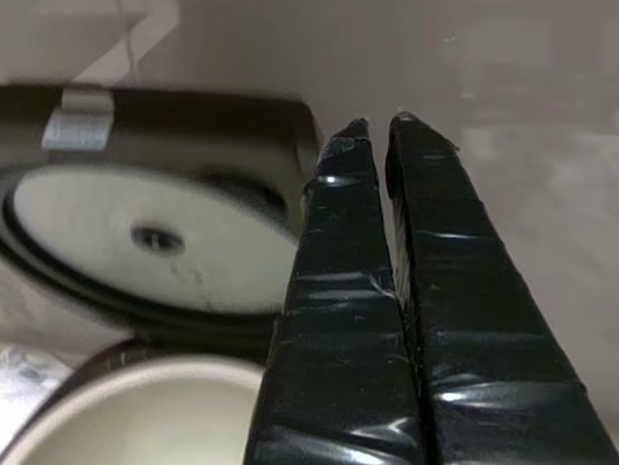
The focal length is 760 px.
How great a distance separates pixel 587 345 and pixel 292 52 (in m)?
0.346

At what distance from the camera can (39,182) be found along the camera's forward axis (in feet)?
1.389

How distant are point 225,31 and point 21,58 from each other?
19.3 cm

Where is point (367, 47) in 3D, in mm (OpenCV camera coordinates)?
(40, -133, 531)

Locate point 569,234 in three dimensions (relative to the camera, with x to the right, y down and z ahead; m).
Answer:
(0.199, 0.001, 0.574)

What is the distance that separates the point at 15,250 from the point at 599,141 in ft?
1.351

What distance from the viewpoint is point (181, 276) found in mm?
518

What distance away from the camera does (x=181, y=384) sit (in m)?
0.589

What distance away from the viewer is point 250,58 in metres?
0.564

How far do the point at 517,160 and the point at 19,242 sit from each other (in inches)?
13.91

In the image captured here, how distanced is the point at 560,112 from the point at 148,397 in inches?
14.76

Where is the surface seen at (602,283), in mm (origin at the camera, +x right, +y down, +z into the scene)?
(230, 40, 593)

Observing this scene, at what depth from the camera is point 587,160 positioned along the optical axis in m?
0.532

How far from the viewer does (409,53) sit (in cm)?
52.4

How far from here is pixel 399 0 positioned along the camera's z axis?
0.504 meters

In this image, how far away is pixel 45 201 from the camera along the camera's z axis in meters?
0.447

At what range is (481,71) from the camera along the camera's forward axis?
51.6 cm

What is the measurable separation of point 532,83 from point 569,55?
0.103 feet
